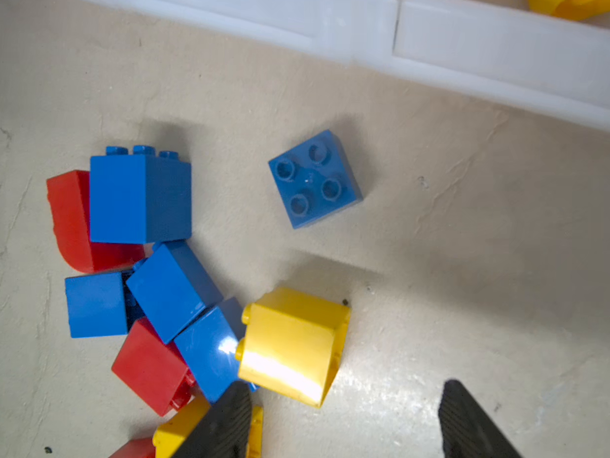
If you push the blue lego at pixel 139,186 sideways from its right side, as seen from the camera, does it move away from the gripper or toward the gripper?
away from the gripper

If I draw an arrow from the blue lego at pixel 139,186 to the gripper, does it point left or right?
right

